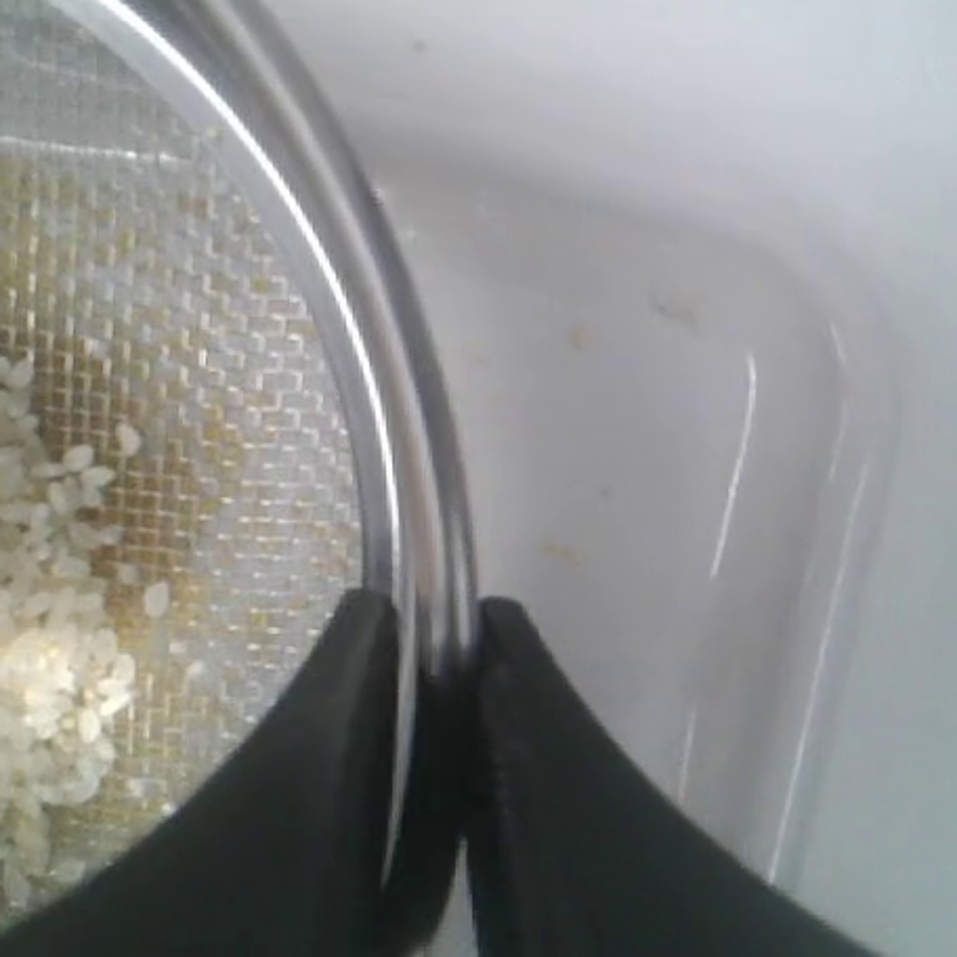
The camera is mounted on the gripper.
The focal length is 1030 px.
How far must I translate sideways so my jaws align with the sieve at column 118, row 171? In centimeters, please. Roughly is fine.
Roughly 4 centimeters to the left for the sieve at column 118, row 171.
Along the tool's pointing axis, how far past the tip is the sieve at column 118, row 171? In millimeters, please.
Roughly 25 millimeters.
